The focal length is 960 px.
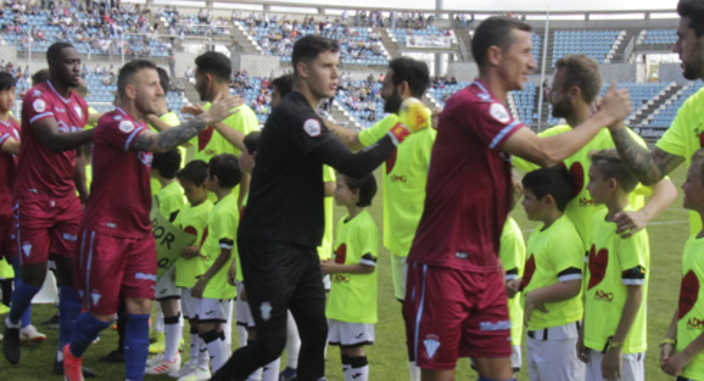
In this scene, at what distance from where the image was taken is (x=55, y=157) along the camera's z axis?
7.44 m

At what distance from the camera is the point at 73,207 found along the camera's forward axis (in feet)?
24.7

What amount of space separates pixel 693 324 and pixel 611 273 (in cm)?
75

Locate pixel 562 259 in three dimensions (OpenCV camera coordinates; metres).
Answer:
(1.11, 0.37, 5.06)

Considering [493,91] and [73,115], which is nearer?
[493,91]

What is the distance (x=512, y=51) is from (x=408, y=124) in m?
0.79

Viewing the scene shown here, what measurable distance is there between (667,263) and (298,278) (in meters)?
8.67

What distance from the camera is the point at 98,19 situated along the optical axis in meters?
63.0

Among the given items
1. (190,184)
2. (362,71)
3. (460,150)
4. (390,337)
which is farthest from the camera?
(362,71)

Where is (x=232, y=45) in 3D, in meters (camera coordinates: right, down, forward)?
(-7.99, -9.66, 64.45)

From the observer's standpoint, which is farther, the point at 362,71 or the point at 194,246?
the point at 362,71

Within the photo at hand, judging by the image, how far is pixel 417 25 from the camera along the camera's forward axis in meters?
74.0

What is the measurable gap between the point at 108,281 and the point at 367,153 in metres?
2.55

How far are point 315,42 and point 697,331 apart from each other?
240cm

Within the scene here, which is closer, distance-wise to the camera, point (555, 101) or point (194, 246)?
point (555, 101)

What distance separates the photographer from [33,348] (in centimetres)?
815

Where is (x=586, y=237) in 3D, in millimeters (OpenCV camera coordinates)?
(1322, 268, 5387)

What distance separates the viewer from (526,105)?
65432mm

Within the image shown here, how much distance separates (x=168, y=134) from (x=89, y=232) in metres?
1.10

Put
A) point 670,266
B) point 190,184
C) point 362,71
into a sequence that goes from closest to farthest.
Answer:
point 190,184 → point 670,266 → point 362,71

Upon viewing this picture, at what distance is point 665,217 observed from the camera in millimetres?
18166

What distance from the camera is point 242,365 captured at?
5492 mm

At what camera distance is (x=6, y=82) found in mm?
8172
